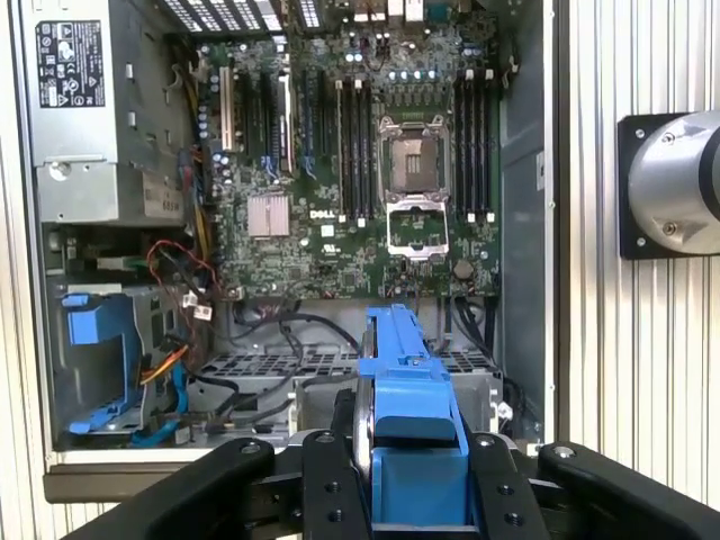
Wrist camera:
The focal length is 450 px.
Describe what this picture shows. A black gripper holds a blue plastic part over an open computer case with a green circuit board, cables and a metal box inside.
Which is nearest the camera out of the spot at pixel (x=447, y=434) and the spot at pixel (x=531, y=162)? The spot at pixel (x=447, y=434) is closer.
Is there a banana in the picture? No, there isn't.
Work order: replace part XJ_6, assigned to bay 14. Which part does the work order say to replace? The work order says to replace part XJ_6.
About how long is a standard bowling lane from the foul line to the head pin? It is 60 feet, or about 18.3 metres, long.
